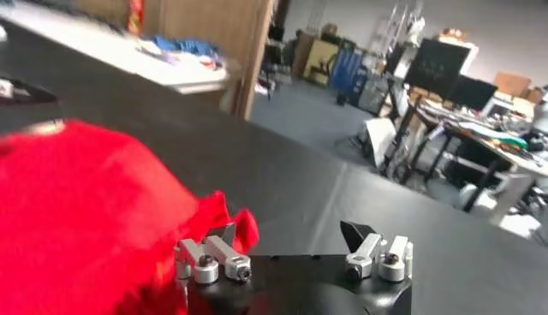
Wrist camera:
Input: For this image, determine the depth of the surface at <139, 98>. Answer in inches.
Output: Around 22.0 inches.
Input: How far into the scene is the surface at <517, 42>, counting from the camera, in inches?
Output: Around 219.0 inches.
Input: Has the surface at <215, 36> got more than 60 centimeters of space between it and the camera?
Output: Yes.
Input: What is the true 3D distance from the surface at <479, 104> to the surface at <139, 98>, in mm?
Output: Around 3810 millimeters.
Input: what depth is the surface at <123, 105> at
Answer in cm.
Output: Around 50.7 centimeters.
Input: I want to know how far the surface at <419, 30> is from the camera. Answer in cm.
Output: Around 312.1 centimeters.
